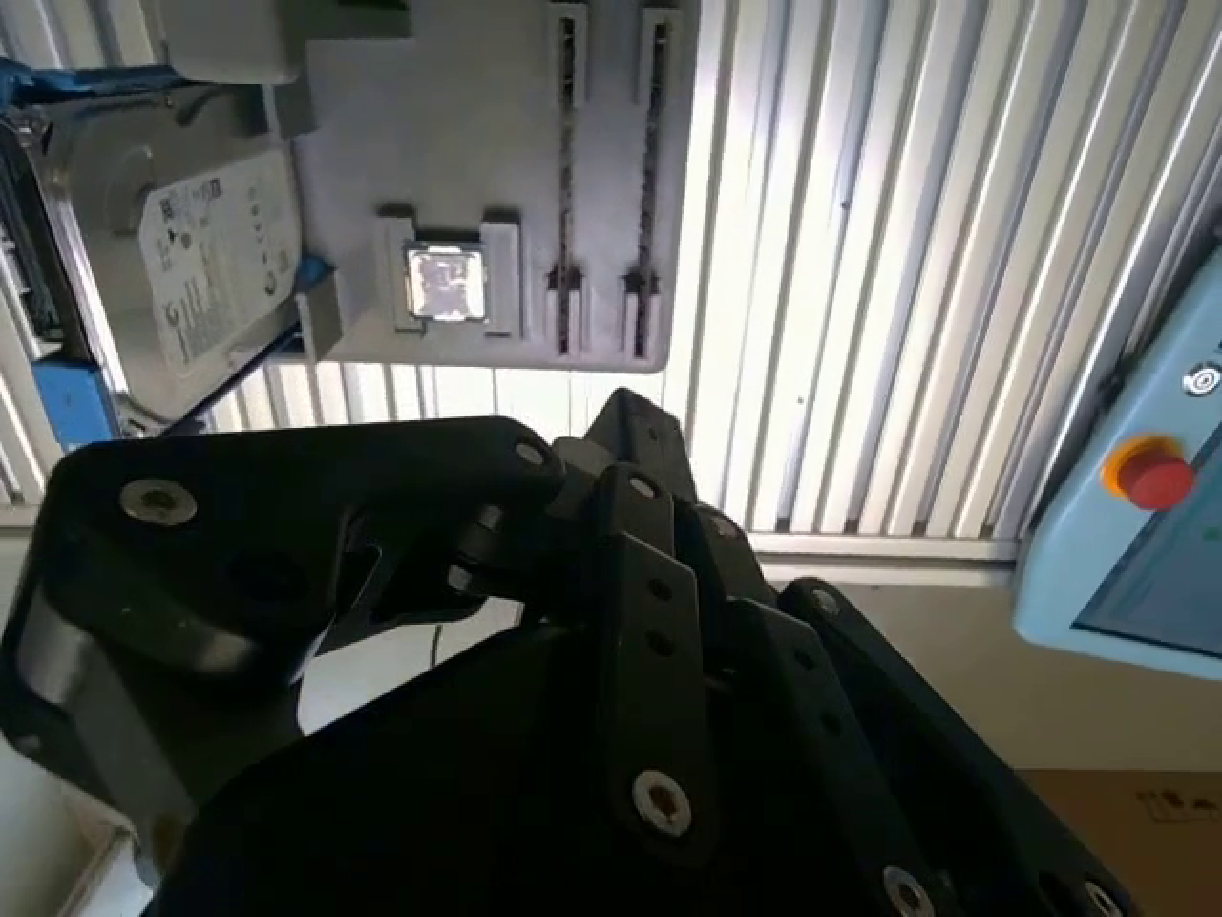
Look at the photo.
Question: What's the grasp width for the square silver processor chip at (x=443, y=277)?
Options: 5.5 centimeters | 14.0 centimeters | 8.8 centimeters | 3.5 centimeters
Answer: 3.5 centimeters

